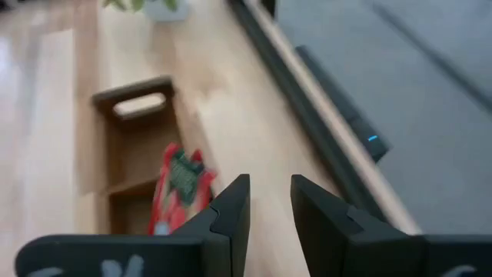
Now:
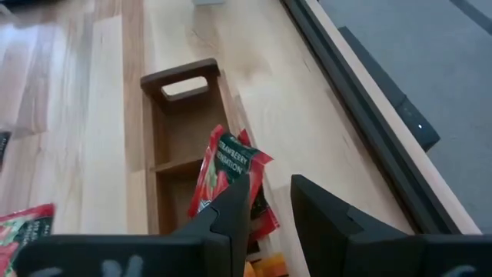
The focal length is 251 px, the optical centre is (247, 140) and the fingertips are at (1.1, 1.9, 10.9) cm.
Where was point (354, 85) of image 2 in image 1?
[310, 103]
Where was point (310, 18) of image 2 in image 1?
[268, 39]
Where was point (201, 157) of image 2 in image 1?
[155, 177]
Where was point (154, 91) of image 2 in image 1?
[108, 109]
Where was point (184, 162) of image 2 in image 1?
[139, 184]
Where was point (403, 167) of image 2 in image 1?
[354, 181]
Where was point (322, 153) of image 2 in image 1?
[278, 169]
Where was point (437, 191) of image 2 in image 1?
[386, 202]
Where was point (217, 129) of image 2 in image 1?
[172, 149]
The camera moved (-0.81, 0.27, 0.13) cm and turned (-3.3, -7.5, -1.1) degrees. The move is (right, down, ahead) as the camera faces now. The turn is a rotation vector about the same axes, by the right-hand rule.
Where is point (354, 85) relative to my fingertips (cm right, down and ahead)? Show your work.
Match in image 1: (310, 103)
Lens distortion: small
Corrected for the turn = (310, 103) rotated by (3.3, 7.5, 1.1) degrees = (348, 88)
Disparity in x = 348 - 354 = -6 px, too small to triangulate
Depth by eye ≈ 24.5 cm
Right of the camera = (x - centre x) * depth / focal length = (354 - 247) * 24.5 / 251 = 10.4 cm
Down from the camera = (y - centre y) * depth / focal length = (85 - 140) * 24.5 / 251 = -5.4 cm
From the fingertips = (right, down, depth) - fingertips = (10.4, -5.4, 24.5) - (1.1, 1.9, 10.9) = (9.3, -7.3, 13.6) cm
Would closing now pinch that exact spot? no
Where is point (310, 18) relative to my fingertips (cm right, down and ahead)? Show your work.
Match in image 1: (268, 39)
Lens distortion: small
Corrected for the turn = (268, 39) rotated by (3.3, 7.5, 1.1) degrees = (305, 20)
Disparity in x = 305 - 310 = -5 px, too small to triangulate
Depth by eye ≈ 30.1 cm
Right of the camera ≈ 7.7 cm
Down from the camera ≈ -14.8 cm
From the fingertips = (right, down, depth) - fingertips = (7.7, -14.8, 30.1) - (1.1, 1.9, 10.9) = (6.6, -16.7, 19.2) cm
Would closing now pinch that exact spot? no
